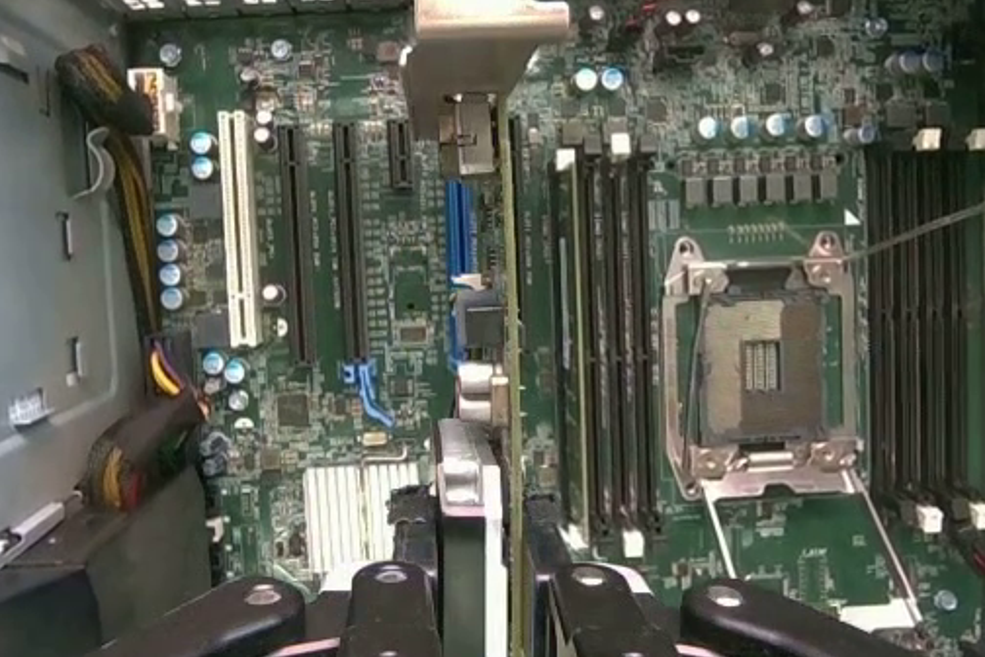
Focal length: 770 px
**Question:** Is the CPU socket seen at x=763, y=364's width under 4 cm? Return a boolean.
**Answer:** false

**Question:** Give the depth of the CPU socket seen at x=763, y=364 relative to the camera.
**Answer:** 29.8 cm

